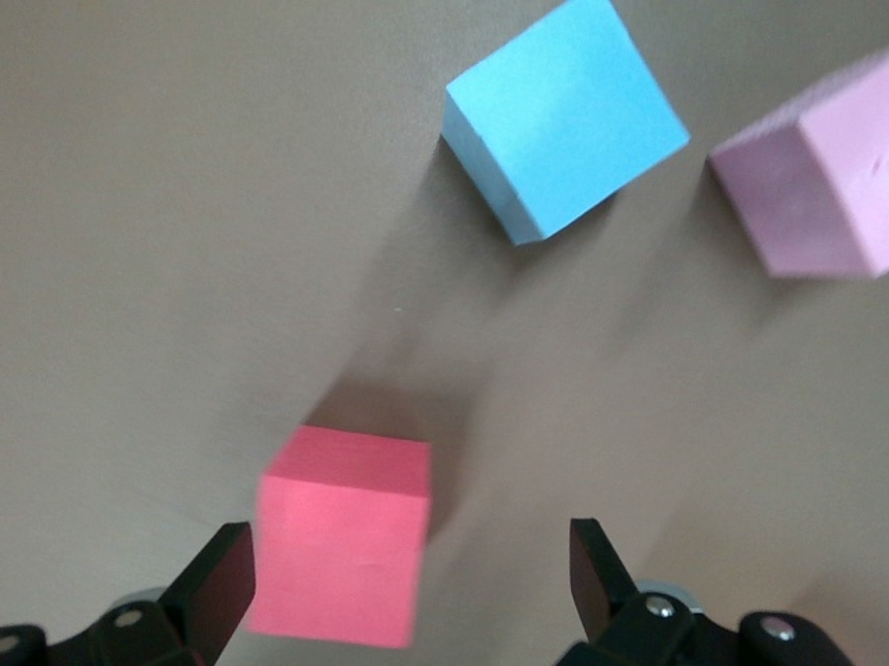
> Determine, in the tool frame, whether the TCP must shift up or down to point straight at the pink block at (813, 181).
up
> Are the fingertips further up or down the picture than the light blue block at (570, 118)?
down
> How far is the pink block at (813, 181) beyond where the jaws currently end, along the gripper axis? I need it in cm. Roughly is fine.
about 4 cm
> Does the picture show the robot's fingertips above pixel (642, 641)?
yep
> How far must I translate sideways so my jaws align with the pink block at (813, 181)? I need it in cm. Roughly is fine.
right 14 cm
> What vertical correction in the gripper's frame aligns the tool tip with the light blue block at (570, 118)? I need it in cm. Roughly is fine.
up 13 cm
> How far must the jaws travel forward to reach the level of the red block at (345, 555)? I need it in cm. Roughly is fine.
about 3 cm
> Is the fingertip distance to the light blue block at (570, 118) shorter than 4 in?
nope
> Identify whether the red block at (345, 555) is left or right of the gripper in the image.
left
